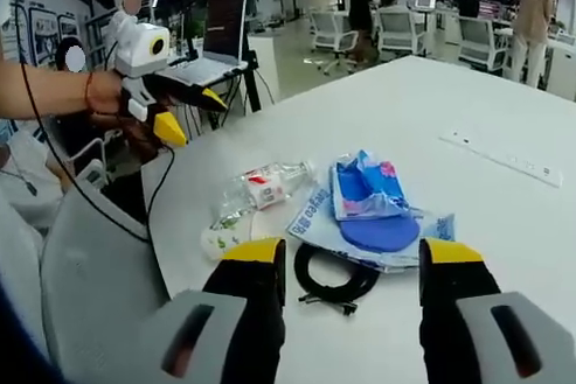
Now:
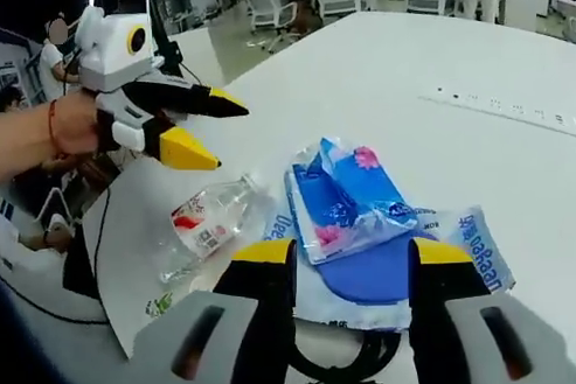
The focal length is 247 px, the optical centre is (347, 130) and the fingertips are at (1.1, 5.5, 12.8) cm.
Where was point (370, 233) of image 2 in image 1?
[377, 209]
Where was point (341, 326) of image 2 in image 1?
[344, 255]
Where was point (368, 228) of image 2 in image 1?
[376, 204]
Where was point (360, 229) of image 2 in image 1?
[371, 204]
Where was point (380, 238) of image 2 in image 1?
[382, 214]
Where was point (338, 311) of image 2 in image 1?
[344, 248]
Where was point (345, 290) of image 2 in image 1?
[354, 237]
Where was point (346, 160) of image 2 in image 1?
[373, 168]
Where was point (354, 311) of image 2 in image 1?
[354, 251]
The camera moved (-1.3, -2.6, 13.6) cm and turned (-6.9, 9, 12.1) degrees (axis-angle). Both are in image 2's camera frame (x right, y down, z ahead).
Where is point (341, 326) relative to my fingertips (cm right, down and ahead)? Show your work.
In image 1: (344, 255)
Lens distortion: too large to triangulate
Depth by eye: about 13.3 cm
Right of the camera: about -0.4 cm
Down from the camera: about 13.9 cm
Offset = (right, down, depth) - fingertips = (-0.4, 13.9, 13.3) - (1.1, 5.5, 12.8) = (-1.5, 8.4, 0.5) cm
Would the fingertips close on that exact spot? no
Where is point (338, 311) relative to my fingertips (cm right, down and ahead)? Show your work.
In image 1: (344, 248)
Lens distortion: too large to triangulate
Depth by eye: about 14.8 cm
Right of the camera: about -0.7 cm
Down from the camera: about 13.6 cm
Offset = (right, down, depth) - fingertips = (-0.7, 13.6, 14.8) - (1.1, 5.5, 12.8) = (-1.8, 8.1, 2.0) cm
Would the fingertips close on that exact spot? no
